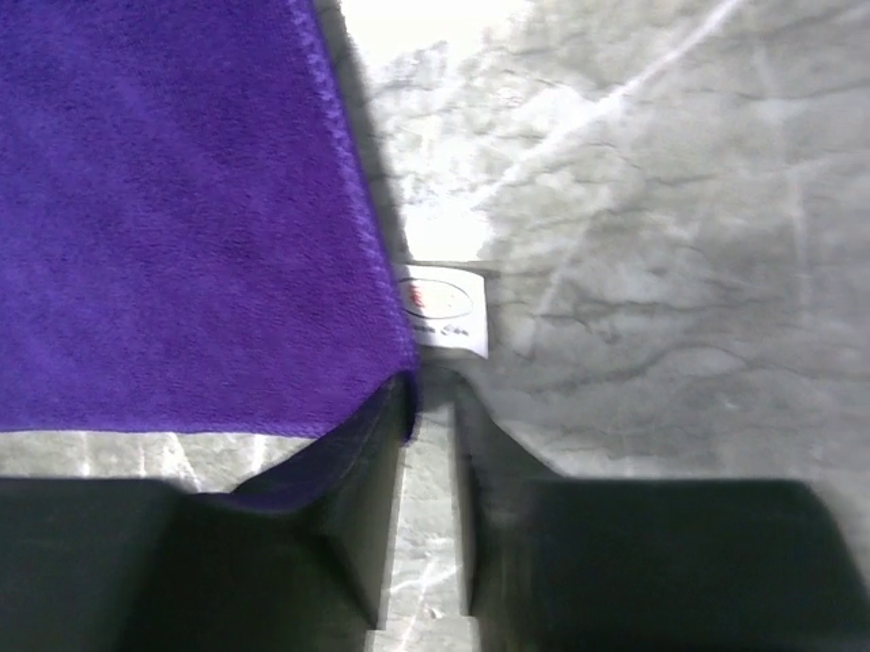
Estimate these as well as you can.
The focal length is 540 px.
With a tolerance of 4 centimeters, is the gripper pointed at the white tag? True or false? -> True.
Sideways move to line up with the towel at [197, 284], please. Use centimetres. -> Left: 6.8 centimeters.
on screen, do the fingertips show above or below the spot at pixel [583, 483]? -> Above.
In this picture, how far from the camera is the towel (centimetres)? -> Around 15.6 centimeters.
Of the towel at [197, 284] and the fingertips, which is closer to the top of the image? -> The towel at [197, 284].
